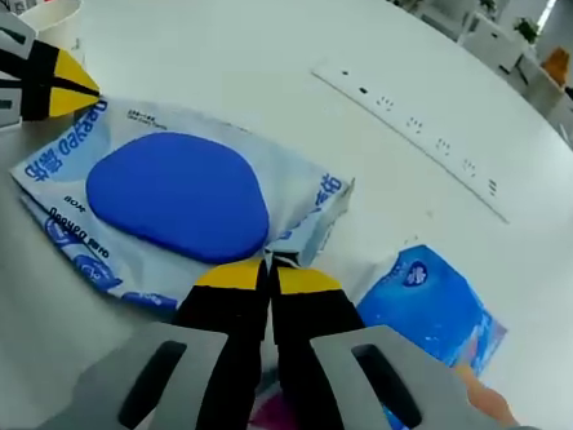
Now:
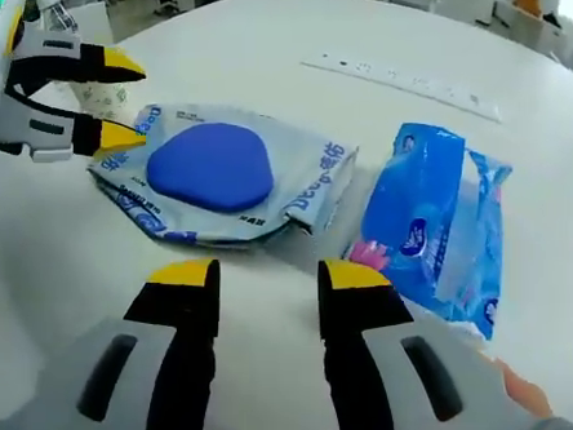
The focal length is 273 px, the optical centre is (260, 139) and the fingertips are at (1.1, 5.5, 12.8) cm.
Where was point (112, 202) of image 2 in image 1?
[40, 229]
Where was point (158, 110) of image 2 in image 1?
[104, 104]
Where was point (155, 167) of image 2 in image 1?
[98, 186]
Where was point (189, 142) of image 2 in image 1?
[145, 156]
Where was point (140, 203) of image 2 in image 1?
[79, 239]
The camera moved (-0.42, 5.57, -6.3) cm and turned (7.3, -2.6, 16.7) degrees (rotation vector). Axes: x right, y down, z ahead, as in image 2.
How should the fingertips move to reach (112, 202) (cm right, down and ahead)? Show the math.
In image 1: (40, 229)
Lens distortion: too large to triangulate
Estimated depth ≈ 20.7 cm
Right of the camera ≈ -12.8 cm
Down from the camera ≈ 5.4 cm
From the fingertips = (right, down, depth) - fingertips = (-12.8, 5.4, 20.7) - (1.1, 5.5, 12.8) = (-13.9, -0.1, 7.9) cm
Between the fingers? no
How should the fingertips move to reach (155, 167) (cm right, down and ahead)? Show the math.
In image 1: (98, 186)
Lens distortion: too large to triangulate
Estimated depth ≈ 21.4 cm
Right of the camera ≈ -8.7 cm
Down from the camera ≈ 2.3 cm
From the fingertips = (right, down, depth) - fingertips = (-8.7, 2.3, 21.4) - (1.1, 5.5, 12.8) = (-9.8, -3.2, 8.6) cm
Between the fingers? no
